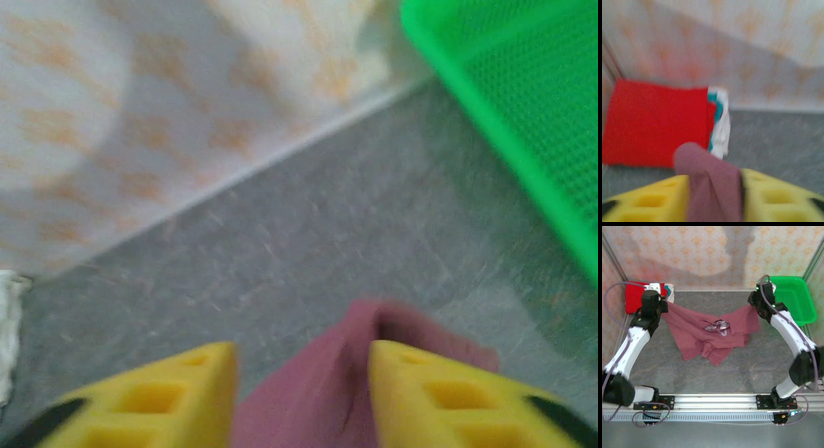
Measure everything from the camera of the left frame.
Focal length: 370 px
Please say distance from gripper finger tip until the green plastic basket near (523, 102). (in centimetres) The fingertips are 37.1 cm from the green plastic basket near (523, 102).
